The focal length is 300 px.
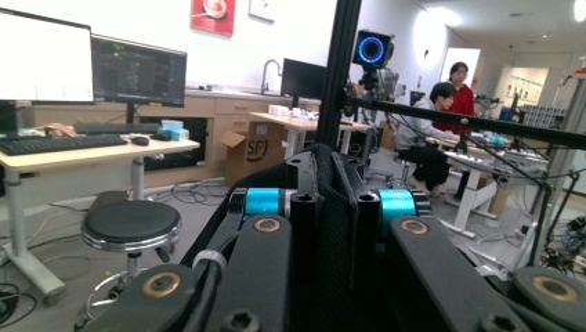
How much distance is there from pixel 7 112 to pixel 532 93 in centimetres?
590.5

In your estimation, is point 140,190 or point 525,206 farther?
point 525,206

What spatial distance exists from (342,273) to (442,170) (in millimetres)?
3601

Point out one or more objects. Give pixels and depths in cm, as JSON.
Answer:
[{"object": "hat", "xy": [332, 228], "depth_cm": 8.2}]

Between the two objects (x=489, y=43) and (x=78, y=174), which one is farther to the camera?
(x=489, y=43)

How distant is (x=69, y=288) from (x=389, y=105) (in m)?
1.61

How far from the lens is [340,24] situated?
1303 millimetres

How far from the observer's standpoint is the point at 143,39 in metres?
2.63

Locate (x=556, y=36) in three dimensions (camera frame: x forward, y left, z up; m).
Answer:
(4.395, -3.876, 1.907)

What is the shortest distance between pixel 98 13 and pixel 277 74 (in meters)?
1.88

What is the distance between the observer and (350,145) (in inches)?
148.02

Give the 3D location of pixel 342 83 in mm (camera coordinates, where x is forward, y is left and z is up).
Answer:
(1366, -222, 375)

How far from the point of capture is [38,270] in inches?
52.04

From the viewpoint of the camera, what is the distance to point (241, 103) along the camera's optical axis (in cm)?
295.0

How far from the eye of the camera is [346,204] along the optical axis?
86 millimetres

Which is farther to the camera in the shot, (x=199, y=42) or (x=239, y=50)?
(x=239, y=50)

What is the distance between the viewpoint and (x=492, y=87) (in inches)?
194.65

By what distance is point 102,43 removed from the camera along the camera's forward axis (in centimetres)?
147.6
